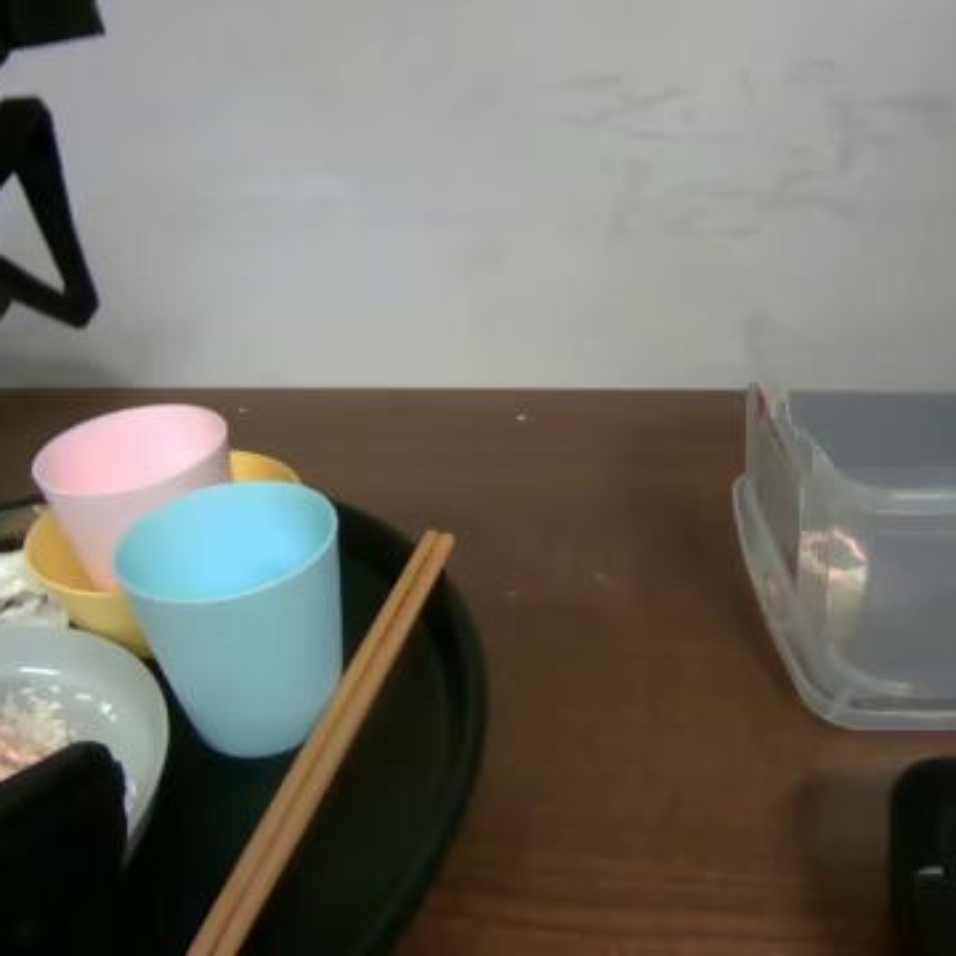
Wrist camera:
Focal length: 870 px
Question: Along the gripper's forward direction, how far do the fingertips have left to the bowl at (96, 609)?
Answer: About 22.3cm, forward only.

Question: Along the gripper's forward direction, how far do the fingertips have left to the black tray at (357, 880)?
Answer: About 12.5cm, forward only.

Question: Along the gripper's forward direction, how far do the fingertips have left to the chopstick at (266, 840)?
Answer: About 12.9cm, forward only.

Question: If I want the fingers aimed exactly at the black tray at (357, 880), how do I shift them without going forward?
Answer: The offset is 5.6cm left and 16.2cm down.

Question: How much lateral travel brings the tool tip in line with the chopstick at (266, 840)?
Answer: 8.5cm left, more or less.

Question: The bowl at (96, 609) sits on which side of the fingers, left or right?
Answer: Left, I think.

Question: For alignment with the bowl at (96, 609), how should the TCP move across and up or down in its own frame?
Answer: Move the gripper 17.8cm left and 12.5cm down.

